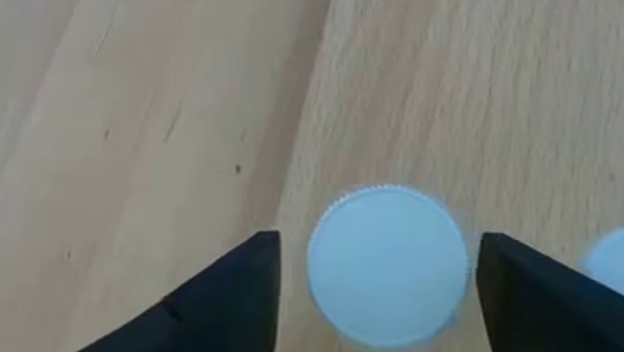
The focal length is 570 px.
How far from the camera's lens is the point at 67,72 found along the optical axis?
0.753 ft

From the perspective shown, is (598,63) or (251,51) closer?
(598,63)

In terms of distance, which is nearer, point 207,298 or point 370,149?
point 207,298

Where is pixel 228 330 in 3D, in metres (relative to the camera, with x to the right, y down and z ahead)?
(-0.011, 0.020, 0.073)

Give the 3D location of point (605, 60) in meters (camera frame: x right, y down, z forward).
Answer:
(0.087, -0.034, 0.164)

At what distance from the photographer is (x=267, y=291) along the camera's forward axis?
0.094 metres

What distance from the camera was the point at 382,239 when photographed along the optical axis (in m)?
0.092

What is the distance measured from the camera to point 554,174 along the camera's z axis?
156 mm

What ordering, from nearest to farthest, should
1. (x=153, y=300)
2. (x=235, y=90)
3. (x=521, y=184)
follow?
(x=521, y=184), (x=153, y=300), (x=235, y=90)

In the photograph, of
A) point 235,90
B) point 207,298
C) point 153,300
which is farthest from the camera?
point 235,90

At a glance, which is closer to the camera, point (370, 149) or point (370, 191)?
point (370, 191)

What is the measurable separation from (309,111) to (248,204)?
0.178 feet

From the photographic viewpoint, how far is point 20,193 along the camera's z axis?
0.710 feet

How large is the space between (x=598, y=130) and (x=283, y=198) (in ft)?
0.301

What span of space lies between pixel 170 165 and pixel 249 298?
0.140 meters

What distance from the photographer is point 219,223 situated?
8.12 inches

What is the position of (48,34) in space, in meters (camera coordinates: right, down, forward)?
(-0.109, -0.059, 0.235)

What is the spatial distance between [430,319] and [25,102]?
19.9cm

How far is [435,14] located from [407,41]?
1.3 centimetres

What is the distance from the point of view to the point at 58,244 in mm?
209

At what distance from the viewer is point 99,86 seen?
22.6 cm

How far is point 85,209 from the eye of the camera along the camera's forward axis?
0.212 metres

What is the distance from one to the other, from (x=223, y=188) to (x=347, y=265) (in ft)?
0.412
